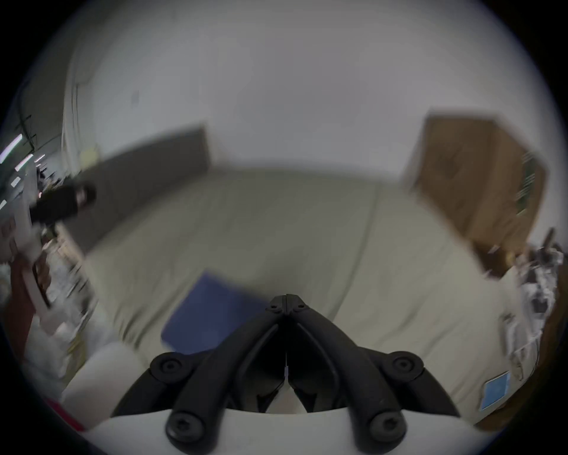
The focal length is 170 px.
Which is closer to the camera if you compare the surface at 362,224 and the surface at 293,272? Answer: surface at 293,272
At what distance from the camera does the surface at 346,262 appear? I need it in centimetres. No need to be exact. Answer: 36
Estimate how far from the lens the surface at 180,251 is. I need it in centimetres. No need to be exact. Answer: 41
